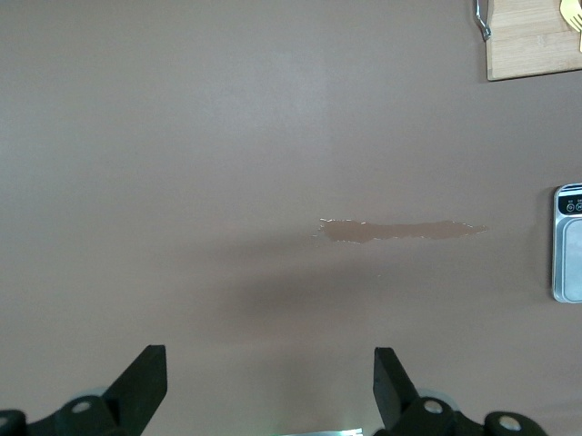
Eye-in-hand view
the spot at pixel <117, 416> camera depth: 114 mm
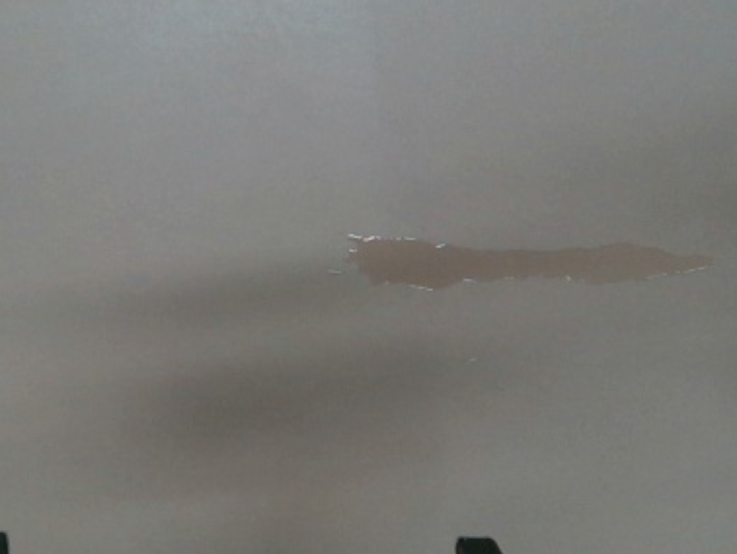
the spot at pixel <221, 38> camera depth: 539 mm
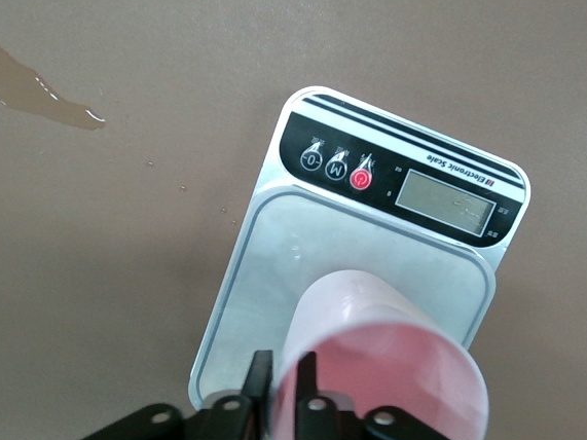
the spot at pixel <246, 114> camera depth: 234 mm
